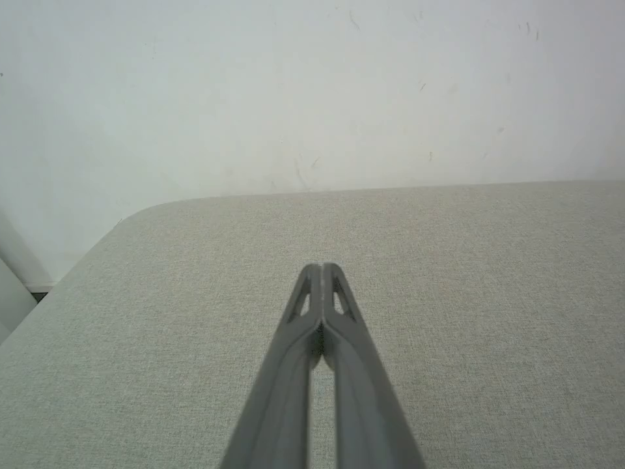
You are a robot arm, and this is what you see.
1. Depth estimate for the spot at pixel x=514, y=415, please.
7.9in
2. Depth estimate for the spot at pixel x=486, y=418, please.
8.0in
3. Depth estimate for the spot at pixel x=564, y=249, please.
12.3in
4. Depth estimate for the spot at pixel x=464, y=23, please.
18.9in
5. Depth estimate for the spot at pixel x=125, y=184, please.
27.7in
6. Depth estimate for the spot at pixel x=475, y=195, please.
17.3in
